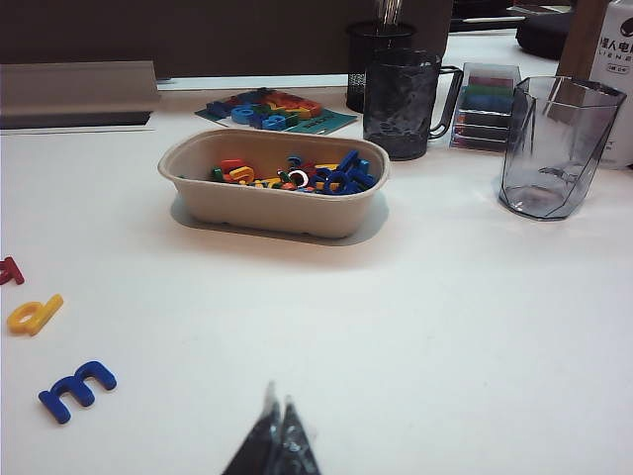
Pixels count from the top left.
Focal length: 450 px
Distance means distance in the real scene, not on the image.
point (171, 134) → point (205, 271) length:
275 mm.
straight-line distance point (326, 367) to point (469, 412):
80 mm.
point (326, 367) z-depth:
260 mm.
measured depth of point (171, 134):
541 mm.
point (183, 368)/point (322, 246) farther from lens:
Point (322, 246).
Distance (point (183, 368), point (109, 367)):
43 mm.
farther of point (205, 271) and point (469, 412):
Point (205, 271).
